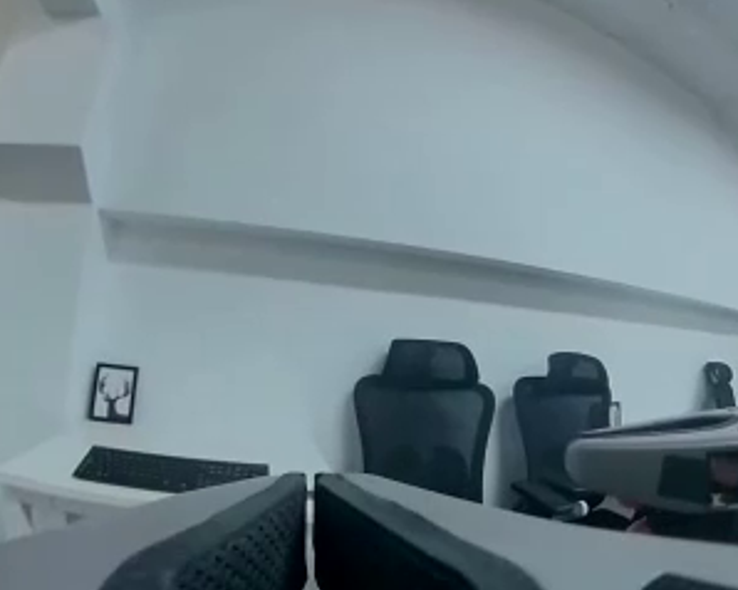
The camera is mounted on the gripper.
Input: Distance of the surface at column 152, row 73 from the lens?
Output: Approximately 110.6 cm.
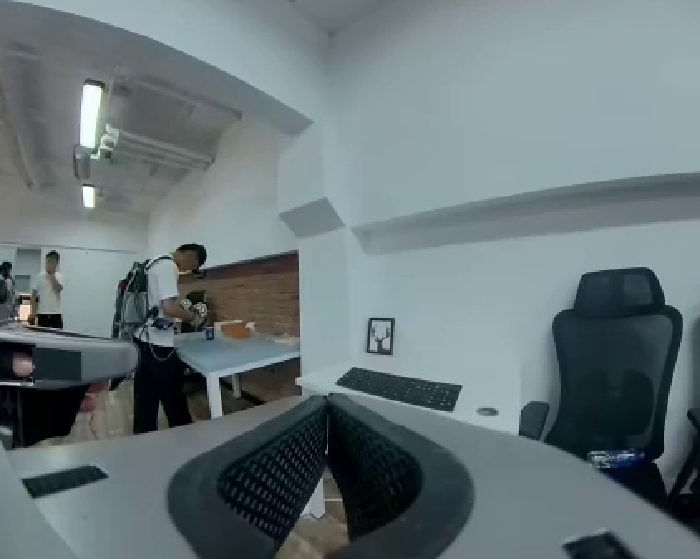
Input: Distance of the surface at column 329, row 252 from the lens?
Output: Approximately 145.8 cm.
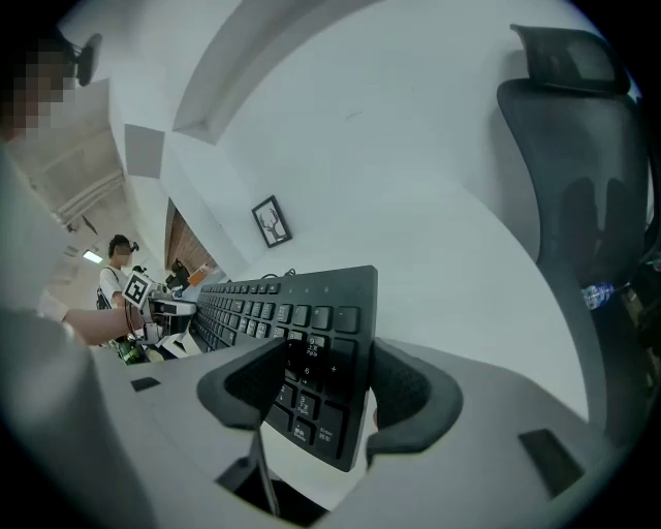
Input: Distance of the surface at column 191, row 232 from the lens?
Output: Approximately 122.7 cm.
